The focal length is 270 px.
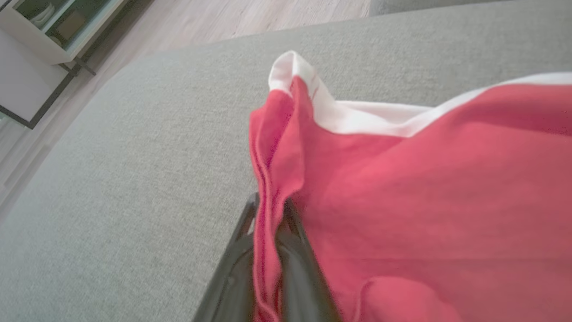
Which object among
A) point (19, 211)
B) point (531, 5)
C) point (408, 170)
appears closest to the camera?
point (408, 170)

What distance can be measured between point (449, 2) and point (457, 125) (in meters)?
0.262

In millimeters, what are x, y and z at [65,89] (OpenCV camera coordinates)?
(-1507, -492, 1708)

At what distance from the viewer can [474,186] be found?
115mm

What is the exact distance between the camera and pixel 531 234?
103mm

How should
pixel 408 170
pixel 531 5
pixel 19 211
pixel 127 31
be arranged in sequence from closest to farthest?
pixel 408 170, pixel 531 5, pixel 19 211, pixel 127 31

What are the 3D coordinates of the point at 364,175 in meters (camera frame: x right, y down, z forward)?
(0.036, 0.007, 0.127)

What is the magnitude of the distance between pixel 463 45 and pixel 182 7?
172.9 cm

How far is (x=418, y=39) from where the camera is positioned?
0.190 meters

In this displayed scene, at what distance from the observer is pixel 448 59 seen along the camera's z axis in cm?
16.8

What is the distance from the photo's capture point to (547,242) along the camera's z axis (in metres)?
0.100

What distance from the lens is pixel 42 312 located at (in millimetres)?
201

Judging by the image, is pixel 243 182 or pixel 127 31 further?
pixel 127 31

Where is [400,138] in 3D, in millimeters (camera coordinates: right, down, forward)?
(56, -11, 136)

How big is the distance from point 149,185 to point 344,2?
941 mm

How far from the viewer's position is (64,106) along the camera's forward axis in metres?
1.562

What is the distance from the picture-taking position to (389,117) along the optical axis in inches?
5.92

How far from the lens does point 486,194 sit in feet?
0.371

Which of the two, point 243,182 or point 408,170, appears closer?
point 408,170

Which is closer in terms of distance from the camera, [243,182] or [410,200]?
[410,200]

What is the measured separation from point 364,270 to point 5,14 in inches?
81.91

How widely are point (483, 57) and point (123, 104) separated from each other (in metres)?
0.373

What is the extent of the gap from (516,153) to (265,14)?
3.794 feet
